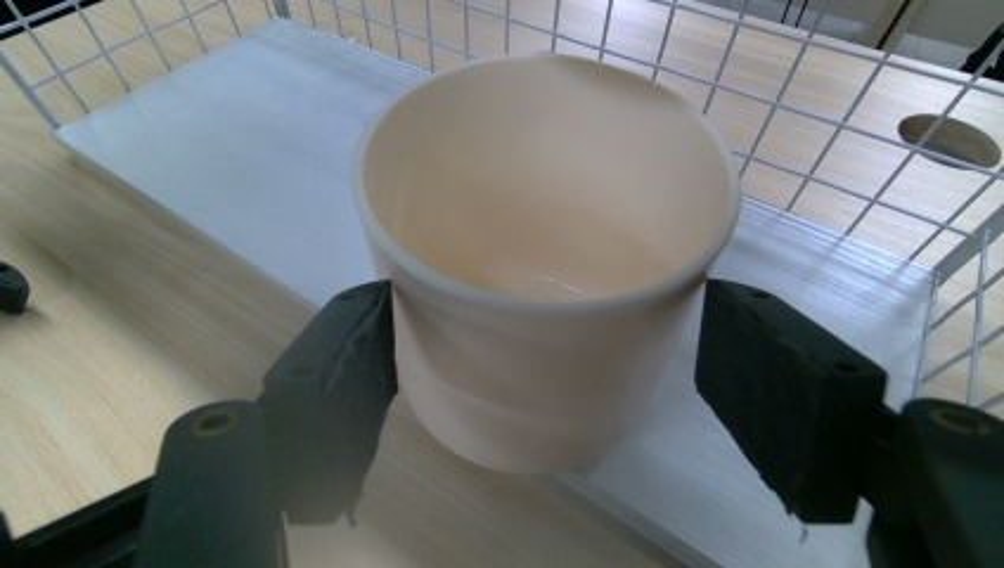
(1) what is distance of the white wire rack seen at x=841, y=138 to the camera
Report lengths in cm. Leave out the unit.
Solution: 29.1
